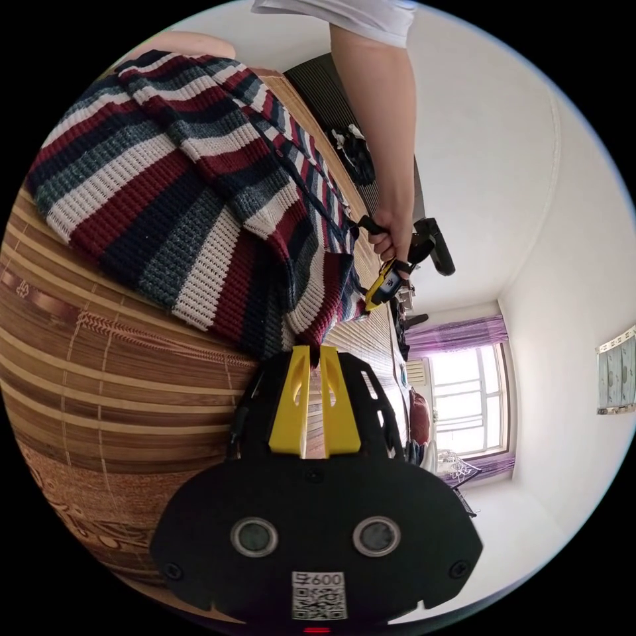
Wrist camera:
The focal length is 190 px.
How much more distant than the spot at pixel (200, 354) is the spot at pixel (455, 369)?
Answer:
About 291.8 cm.
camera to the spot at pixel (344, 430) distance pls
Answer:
About 6.4 cm.
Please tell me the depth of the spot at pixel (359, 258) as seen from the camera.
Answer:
About 52.6 cm.
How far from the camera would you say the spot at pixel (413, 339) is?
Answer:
About 344.0 cm.
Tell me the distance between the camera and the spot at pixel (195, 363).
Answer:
About 8.3 cm.
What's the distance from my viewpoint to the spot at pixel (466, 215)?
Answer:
About 143.3 cm.
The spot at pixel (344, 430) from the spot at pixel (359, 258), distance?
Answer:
About 53.4 cm.
